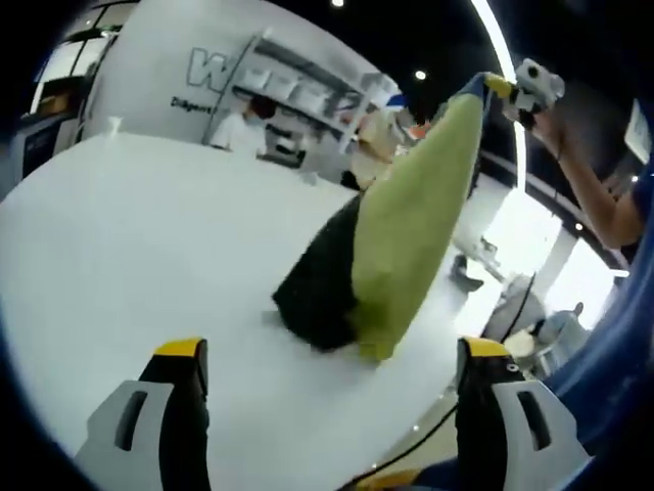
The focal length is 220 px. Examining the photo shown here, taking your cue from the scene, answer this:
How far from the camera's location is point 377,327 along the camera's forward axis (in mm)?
235

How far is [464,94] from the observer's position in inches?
7.37

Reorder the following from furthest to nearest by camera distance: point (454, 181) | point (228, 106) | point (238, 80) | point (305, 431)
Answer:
point (228, 106) → point (238, 80) → point (454, 181) → point (305, 431)

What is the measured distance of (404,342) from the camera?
11.96 inches

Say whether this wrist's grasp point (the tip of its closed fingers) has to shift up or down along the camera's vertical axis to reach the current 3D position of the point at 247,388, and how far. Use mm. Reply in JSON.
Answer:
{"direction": "down", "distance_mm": 73}

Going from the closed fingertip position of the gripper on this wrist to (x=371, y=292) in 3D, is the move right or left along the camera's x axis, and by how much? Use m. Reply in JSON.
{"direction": "right", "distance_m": 0.044}

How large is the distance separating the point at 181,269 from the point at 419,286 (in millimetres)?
280

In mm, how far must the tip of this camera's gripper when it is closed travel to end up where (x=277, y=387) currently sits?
100

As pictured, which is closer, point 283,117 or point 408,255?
point 408,255

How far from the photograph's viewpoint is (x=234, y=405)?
0.426 ft

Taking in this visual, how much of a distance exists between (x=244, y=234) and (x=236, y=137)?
4.707ft

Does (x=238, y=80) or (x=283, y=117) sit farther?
(x=283, y=117)

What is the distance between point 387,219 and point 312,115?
2.339m

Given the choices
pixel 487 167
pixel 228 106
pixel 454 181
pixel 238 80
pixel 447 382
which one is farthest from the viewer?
pixel 487 167

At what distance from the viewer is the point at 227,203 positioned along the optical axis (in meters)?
0.444

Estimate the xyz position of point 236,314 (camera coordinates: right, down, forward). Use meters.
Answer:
(-0.106, 0.076, 0.217)

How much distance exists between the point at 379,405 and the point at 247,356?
0.487 ft

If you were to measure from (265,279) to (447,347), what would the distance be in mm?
342

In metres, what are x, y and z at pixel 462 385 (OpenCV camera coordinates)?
(0.055, 0.059, 0.066)

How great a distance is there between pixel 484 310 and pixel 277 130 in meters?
2.928

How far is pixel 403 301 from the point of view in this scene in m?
0.218

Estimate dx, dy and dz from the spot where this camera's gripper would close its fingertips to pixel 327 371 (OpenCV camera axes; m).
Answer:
(-0.002, 0.084, 0.082)

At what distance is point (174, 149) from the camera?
61.2 cm

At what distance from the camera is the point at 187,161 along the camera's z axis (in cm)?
56.7

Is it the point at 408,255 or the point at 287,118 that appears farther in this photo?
the point at 287,118

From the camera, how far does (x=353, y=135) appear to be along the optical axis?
2509mm

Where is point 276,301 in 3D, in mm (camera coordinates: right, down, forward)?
(-65, 64, 244)
